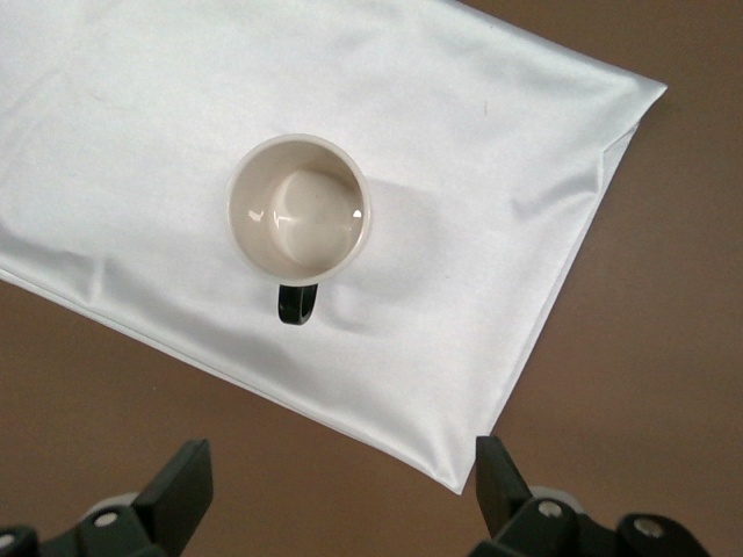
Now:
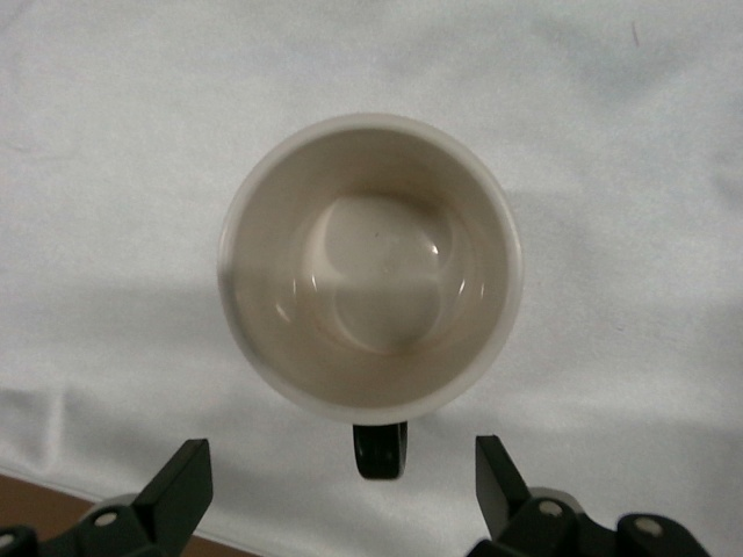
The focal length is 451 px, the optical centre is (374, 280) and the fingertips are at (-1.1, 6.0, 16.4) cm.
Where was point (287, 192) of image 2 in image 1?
[266, 163]
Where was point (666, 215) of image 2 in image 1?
[484, 216]
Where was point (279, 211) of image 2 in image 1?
[260, 173]
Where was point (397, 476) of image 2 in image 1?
[300, 323]
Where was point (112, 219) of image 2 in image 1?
[152, 156]
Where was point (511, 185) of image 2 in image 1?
[401, 181]
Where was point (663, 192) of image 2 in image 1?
[484, 202]
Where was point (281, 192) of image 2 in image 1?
[263, 163]
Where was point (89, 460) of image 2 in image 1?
[119, 302]
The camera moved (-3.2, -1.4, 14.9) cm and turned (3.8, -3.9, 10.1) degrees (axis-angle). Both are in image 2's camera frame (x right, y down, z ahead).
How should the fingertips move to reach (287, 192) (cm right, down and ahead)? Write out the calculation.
Same point in image 1: (266, 163)
Lens distortion: small
Without the rotation = (266, 163) rotated by (-3.8, 3.9, -10.1) degrees = (283, 213)
Parallax in y = 213 - 192 = 21 px
Pixels from centre = 213 - 280 = -67 px
Depth = (focal length * move down - pixels from centre * move ahead) / parallax = (451 * (-1.4) - (-67) * 14.9) / 21 = (-631.4 - (-998.3)) / 21 = 366.9 / 21 = 17.5 cm
Right of the camera = (x - centre x) * depth / focal length = (287 - 374) * 17.5 / 451 = -3.4 cm
Down from the camera = (y - centre y) * depth / focal length = (192 - 280) * 17.5 / 451 = -3.4 cm
Offset = (right, down, depth) - fingertips = (-3.4, -3.4, 17.5) - (-1.1, 6.0, 16.4) = (-2.3, -9.4, 1.1) cm
Would closing now pinch that exact spot? no
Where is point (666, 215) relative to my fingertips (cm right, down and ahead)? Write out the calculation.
Same point in image 1: (484, 216)
Lens distortion: small
Without the rotation = (484, 216) rotated by (-3.8, 3.9, -10.1) degrees = (505, 224)
Parallax in x = 505 - 666 = -161 px
Pixels from centre = 505 - 374 = 131 px
Depth = (focal length * move right - pixels from centre * move ahead) / parallax = (451 * (-3.2) - 131 * 14.9) / (-161) = (-1443.2 - 1951.9) / (-161) = -3395.1 / (-161) = 21.1 cm
Right of the camera ≈ 13.9 cm
Down from the camera ≈ -3.1 cm
Offset = (right, down, depth) - fingertips = (13.9, -3.1, 21.1) - (-1.1, 6.0, 16.4) = (15.0, -9.1, 4.7) cm
Would closing now pinch that exact spot? no
